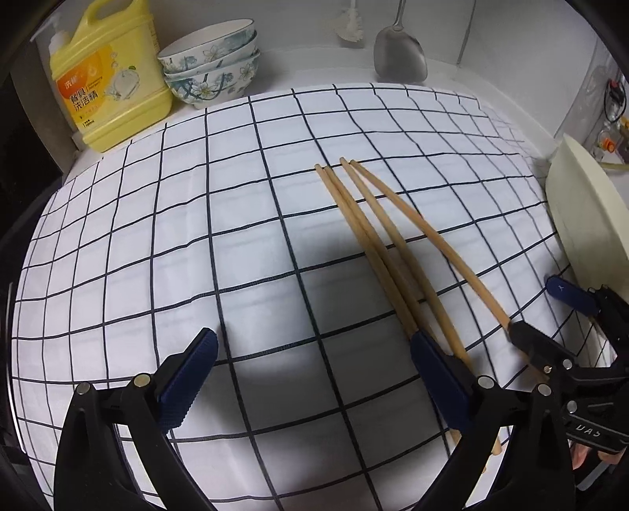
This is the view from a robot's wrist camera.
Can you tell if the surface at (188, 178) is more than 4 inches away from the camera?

yep

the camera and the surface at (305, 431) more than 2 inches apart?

yep

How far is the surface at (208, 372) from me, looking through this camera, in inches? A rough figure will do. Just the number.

4

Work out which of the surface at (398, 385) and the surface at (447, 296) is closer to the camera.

surface at (398, 385)

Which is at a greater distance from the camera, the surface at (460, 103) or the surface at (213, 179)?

surface at (460, 103)

